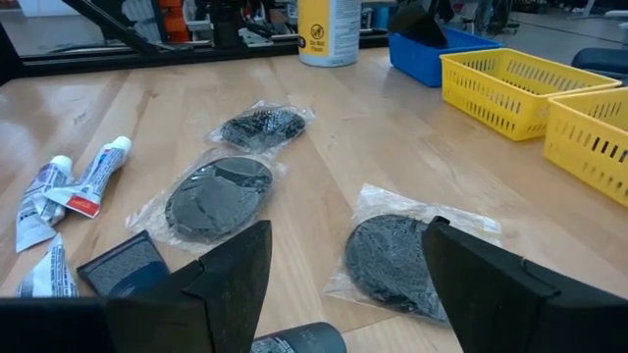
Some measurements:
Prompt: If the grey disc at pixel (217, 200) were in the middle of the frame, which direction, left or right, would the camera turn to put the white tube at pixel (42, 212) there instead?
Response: Left.

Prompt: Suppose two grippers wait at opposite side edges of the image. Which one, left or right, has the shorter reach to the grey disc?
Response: Left.

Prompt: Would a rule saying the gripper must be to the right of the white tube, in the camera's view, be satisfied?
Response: Yes.

